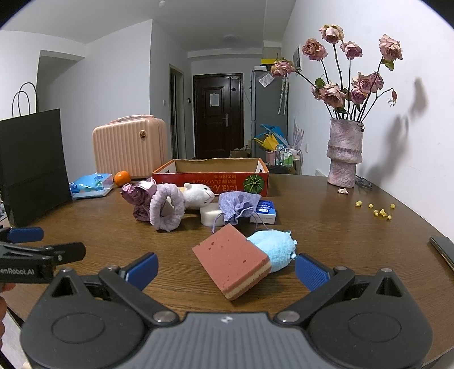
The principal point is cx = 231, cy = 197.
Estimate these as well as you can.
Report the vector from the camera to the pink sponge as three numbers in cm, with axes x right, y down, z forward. (0.9, 7.2, 24.9)
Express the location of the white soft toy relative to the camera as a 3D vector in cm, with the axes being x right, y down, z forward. (-5.8, -1.9, 40.6)
